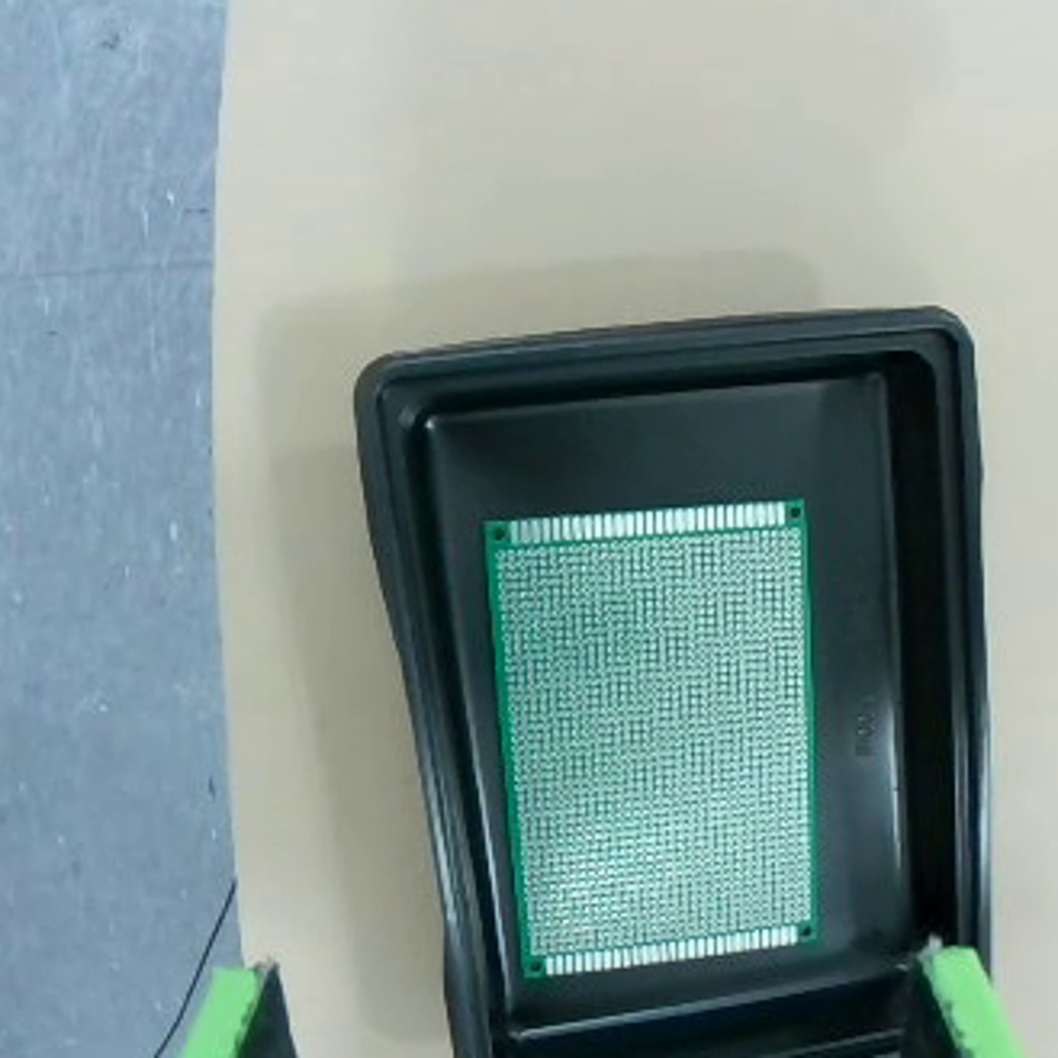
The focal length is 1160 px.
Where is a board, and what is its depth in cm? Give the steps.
Position in the image: (654, 744)
Opposite edges: (504, 750), (812, 729)
Span in the image = sqrt((812 - 504)^2 + (750 - 729)^2) = 309 px
Actual span ≈ 7.8 cm
Depth = focal length * actual span / span in the image = 1160 * 7.8 / 309 = 29.3 cm
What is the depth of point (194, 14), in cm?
99.1
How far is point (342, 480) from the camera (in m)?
0.27
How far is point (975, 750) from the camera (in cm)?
27.0
